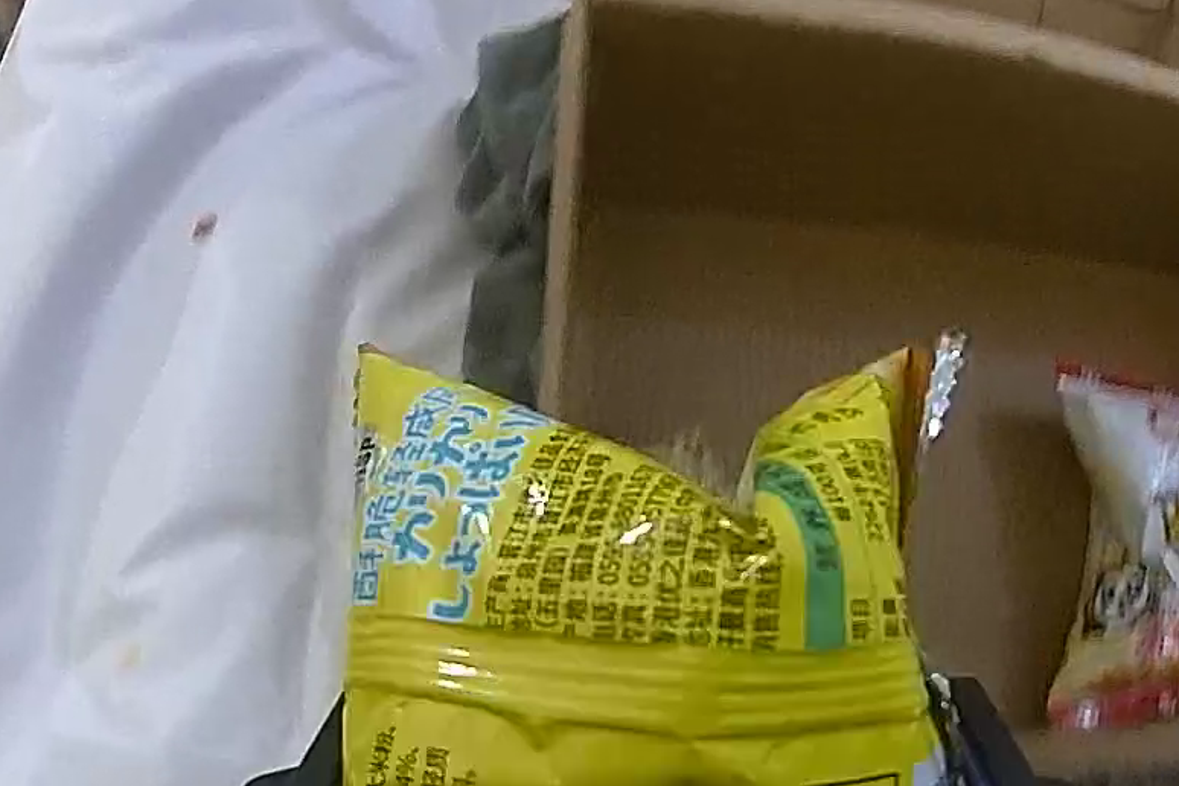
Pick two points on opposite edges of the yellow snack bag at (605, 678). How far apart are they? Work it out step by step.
Real size ~ 5.7 cm
Endpoints: (345, 677), (925, 680)
Apparent size = sqrt((925 - 345)**2 + (680 - 677)**2) = 580 px
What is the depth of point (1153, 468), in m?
0.265
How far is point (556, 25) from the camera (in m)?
0.348
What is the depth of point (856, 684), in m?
0.087
